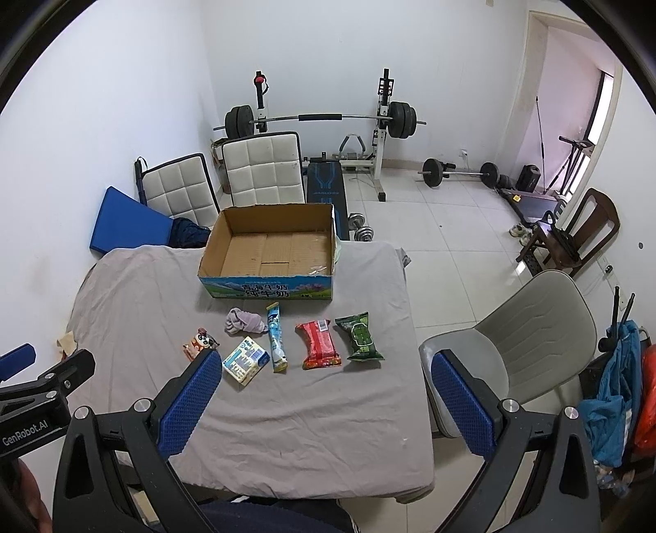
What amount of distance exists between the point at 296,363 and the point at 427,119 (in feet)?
7.66

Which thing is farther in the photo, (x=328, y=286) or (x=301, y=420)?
(x=328, y=286)

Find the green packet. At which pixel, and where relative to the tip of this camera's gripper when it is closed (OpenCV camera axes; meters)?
(360, 337), offset (0.062, 0.088, 0.376)

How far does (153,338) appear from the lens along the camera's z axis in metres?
0.52

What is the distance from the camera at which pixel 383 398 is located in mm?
460

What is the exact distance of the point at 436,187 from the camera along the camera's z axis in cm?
215.7

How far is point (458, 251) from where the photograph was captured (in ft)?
5.43

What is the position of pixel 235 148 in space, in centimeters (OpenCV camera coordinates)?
(-44.3, -60.7, 102.7)

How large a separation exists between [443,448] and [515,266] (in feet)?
4.80

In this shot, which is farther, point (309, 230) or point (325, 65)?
point (325, 65)

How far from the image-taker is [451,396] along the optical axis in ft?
0.30

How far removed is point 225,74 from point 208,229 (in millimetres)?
1487

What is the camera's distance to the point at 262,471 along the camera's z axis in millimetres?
357

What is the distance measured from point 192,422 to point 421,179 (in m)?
2.56

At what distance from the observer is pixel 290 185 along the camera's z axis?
1.21 meters

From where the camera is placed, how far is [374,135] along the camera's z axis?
73.30 inches

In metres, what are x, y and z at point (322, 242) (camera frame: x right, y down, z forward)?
(-0.019, -0.096, 0.716)

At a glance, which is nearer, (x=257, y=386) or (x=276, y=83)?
(x=257, y=386)
